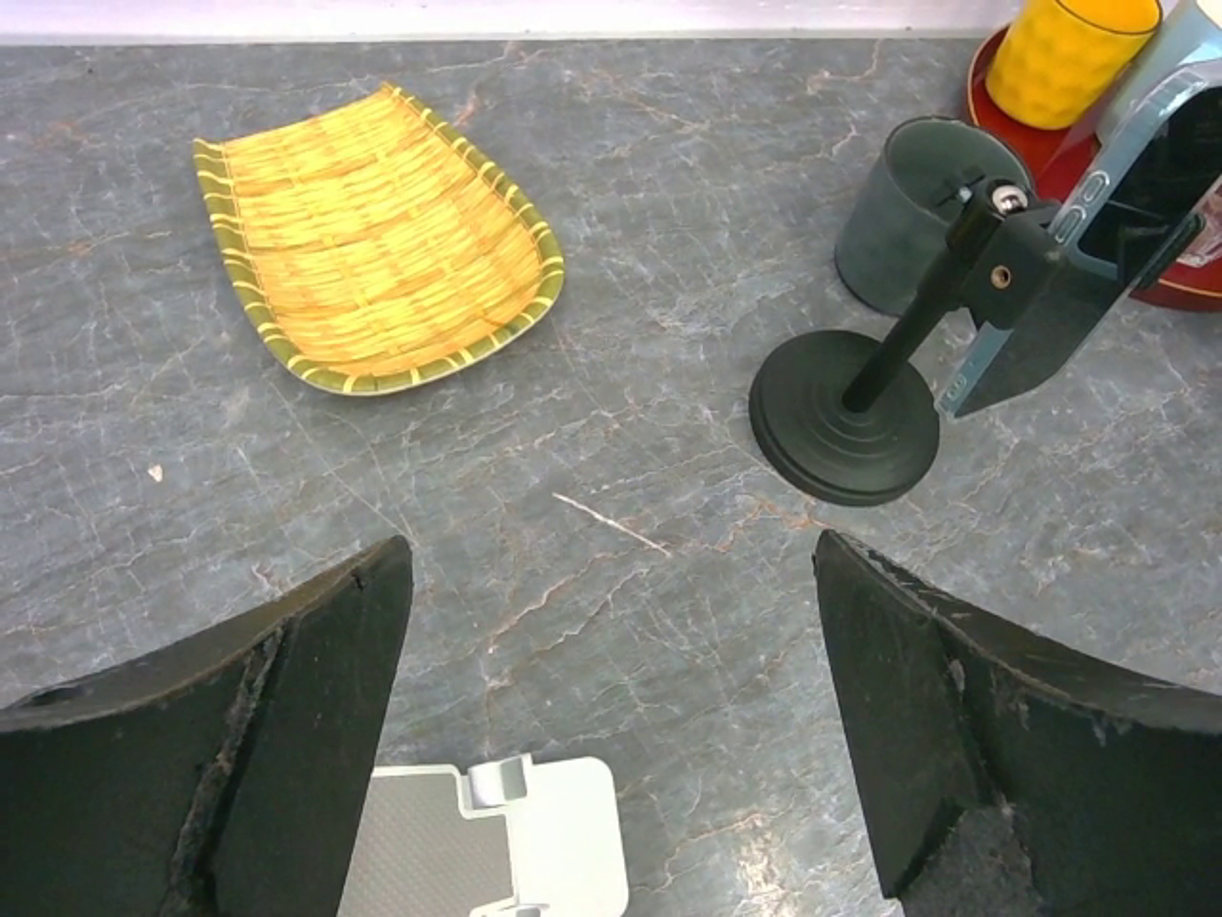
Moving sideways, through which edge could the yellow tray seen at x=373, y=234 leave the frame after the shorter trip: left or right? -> left
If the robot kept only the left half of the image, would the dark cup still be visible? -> no
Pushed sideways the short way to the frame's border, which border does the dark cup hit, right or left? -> right
